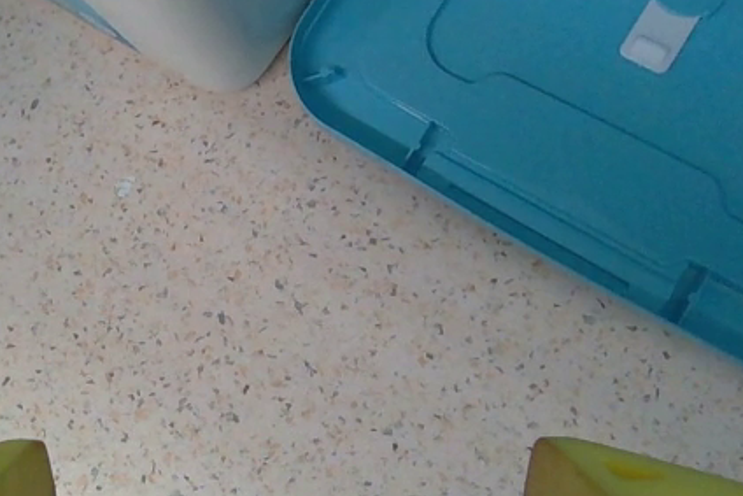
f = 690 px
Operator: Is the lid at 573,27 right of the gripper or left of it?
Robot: right
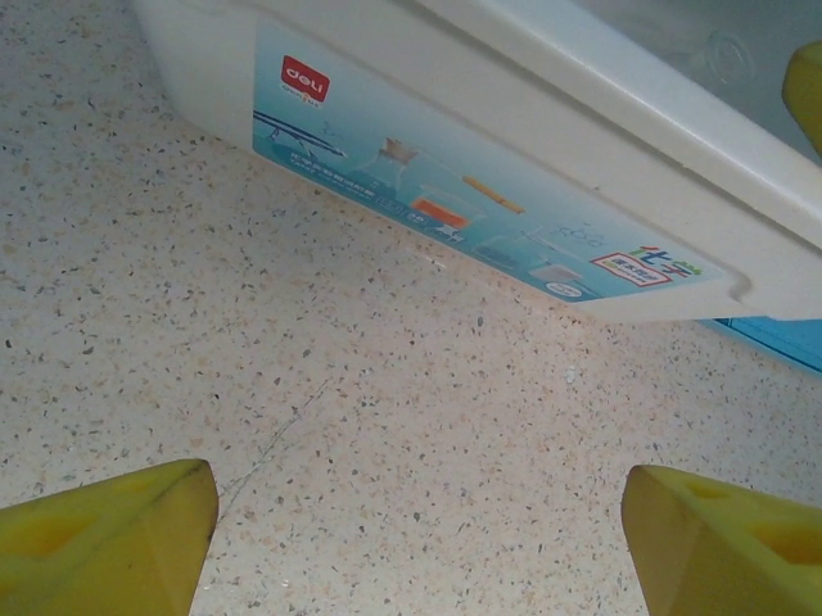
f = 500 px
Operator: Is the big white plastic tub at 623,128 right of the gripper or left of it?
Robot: right
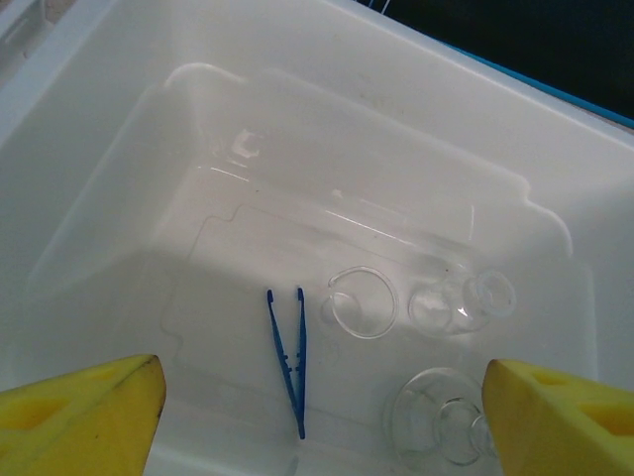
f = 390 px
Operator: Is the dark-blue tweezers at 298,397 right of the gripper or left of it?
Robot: left
